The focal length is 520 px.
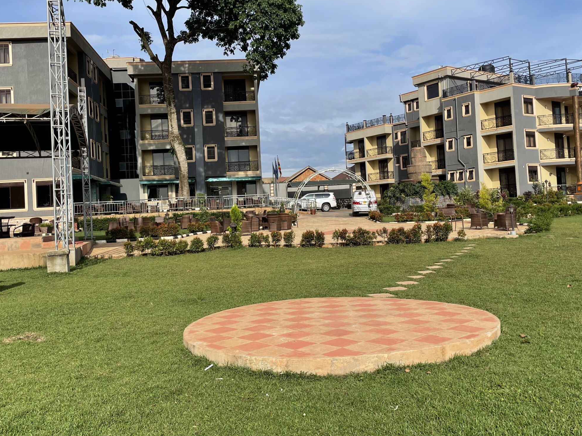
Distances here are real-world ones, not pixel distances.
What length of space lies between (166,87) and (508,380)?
28.3 m

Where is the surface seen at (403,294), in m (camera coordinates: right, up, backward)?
(1.64, -1.11, -7.78)

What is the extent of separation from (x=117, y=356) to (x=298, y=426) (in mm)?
2462

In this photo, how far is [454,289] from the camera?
8.10 meters

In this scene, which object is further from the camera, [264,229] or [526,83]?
[526,83]

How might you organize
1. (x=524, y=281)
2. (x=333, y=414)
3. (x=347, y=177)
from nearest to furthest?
1. (x=333, y=414)
2. (x=524, y=281)
3. (x=347, y=177)

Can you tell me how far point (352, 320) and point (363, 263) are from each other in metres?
7.02

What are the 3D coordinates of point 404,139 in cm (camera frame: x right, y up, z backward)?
(1070, 746, -4996)

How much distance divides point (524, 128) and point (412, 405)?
39.1m

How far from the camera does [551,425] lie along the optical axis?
3265 millimetres

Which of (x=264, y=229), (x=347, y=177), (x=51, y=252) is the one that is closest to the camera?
(x=51, y=252)

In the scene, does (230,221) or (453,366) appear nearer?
(453,366)

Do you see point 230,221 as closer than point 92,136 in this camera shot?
Yes

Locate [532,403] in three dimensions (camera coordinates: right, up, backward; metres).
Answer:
(1.60, -1.23, -3.60)

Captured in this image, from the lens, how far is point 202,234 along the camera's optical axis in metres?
22.0

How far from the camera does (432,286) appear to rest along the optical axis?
841 centimetres

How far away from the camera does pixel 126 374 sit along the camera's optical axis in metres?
4.55

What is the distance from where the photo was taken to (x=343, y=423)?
3407 mm

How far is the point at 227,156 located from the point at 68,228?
27929 mm

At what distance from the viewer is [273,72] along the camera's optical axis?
99.3 feet

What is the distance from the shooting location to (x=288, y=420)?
347cm

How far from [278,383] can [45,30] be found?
3165cm

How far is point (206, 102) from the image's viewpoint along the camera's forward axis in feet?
131
